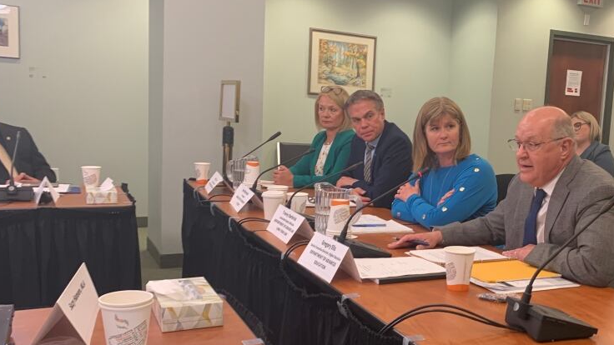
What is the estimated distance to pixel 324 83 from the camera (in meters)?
5.38

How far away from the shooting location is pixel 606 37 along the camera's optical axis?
19.2 ft

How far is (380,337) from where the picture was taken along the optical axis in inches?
44.6

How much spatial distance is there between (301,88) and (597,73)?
3.34 m

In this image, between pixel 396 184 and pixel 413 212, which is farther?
pixel 396 184

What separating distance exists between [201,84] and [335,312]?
2911 mm

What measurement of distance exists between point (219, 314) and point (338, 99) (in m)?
2.48

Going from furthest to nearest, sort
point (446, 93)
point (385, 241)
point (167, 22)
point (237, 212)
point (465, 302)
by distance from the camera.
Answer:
point (446, 93)
point (167, 22)
point (237, 212)
point (385, 241)
point (465, 302)

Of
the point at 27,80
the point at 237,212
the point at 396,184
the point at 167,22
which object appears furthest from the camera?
the point at 27,80

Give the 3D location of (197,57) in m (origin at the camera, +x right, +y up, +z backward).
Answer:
(-0.81, 0.85, -4.01)

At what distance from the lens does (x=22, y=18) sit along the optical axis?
4661 millimetres

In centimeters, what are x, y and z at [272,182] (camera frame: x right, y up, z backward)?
(-21, -6, -321)

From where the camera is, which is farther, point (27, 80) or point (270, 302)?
point (27, 80)

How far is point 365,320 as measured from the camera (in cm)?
121

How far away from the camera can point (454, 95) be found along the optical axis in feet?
19.3

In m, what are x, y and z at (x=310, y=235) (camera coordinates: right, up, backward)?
(0.01, -0.21, -1.82)

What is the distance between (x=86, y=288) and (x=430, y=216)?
1.39 meters

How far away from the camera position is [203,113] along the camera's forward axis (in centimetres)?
406

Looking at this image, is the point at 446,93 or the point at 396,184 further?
the point at 446,93

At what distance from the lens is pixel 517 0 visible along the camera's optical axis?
5.40 m

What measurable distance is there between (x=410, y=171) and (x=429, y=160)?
1.75 ft

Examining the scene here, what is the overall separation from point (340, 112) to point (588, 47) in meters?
3.84

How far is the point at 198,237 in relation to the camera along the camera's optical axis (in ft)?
9.98
